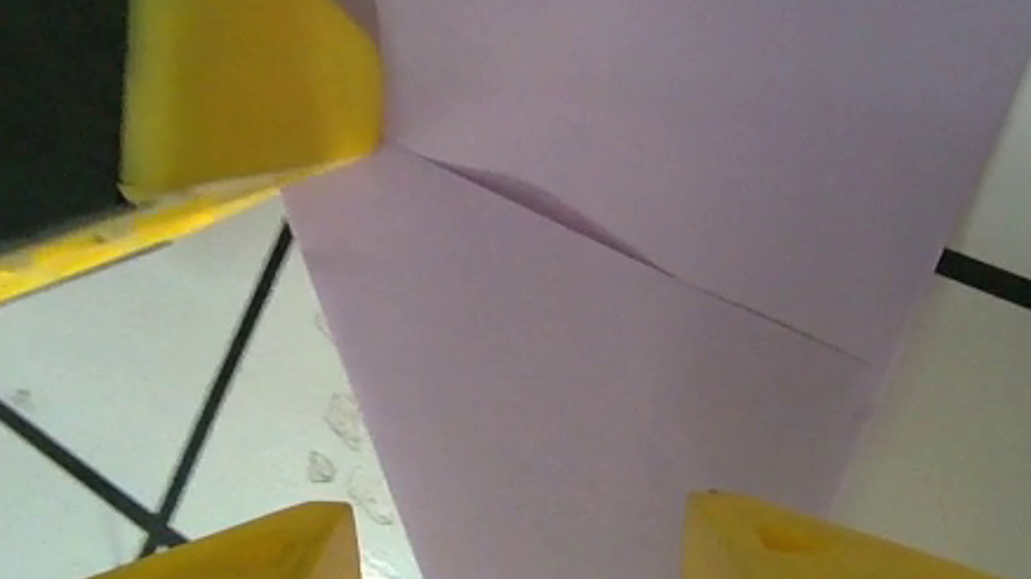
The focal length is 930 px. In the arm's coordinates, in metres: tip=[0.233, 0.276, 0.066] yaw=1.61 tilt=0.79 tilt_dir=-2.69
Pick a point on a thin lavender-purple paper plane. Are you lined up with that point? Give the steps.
Thin lavender-purple paper plane: pixel (733, 55)
Spot straight below the gripper: (650, 508)
Offset right in the picture ≈ 0.019 m
Offset up in the picture ≈ 0.070 m
Picture right, in the arm's axes = (cos(yaw), sin(yaw)) = (cos(1.61), sin(1.61)) = (-0.039, 0.999)
Picture up, in the arm's axes = (-sin(yaw), cos(yaw)) = (-0.999, -0.039)
Move = offset right × picture right + offset up × picture up = 0.019 × (-0.039, 0.999) + 0.070 × (-0.999, -0.039) = (-0.071, 0.016) m
Target = tip + move = (0.233, 0.276) + (-0.071, 0.016) = (0.162, 0.292) m
Length of the move = √((-0.071)² + 0.016²) = 0.073 m
Lined up (within 0.02 m)? 0.073 ≥ 0.02, so no
